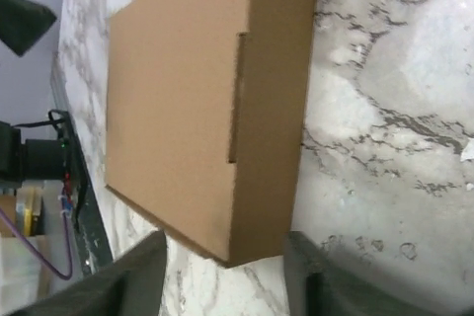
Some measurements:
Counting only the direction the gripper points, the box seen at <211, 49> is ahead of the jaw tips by 7.0 cm.
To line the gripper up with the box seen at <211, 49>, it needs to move 0.5 cm to the left.
